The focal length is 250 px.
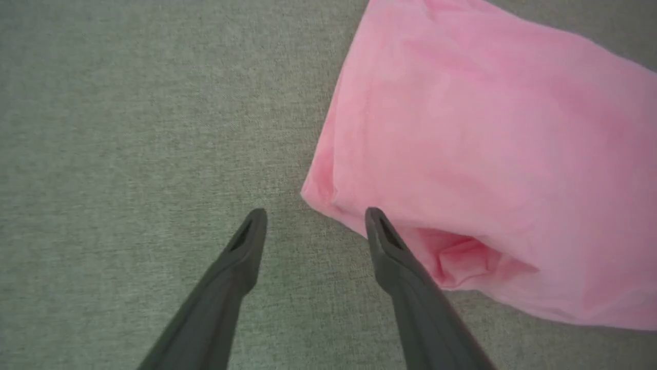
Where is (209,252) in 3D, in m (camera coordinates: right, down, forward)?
(-0.056, 0.035, 0.121)

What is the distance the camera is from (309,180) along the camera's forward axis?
12.4 cm

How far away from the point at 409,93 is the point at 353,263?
9.5cm

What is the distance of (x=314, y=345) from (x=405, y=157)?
10.3 centimetres

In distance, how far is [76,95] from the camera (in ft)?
0.436

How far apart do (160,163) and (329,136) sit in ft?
0.286

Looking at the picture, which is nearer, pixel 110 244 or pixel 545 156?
pixel 110 244

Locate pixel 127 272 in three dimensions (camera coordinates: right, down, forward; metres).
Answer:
(-0.094, 0.044, 0.117)

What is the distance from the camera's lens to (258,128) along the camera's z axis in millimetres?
135

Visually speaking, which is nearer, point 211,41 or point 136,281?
point 136,281

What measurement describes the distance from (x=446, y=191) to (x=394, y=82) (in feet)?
0.211

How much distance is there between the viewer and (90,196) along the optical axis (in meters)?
0.122

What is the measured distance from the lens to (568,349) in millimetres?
139

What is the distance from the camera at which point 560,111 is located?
0.147m

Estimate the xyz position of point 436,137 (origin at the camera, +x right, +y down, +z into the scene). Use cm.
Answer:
(5.8, -2.2, 13.2)

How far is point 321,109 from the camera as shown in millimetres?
141

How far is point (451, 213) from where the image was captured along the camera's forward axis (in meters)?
0.122

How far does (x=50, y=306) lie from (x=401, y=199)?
177 mm

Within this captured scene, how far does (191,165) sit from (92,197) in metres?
0.051

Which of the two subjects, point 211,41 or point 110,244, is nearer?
point 110,244

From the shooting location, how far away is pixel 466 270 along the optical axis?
121 mm
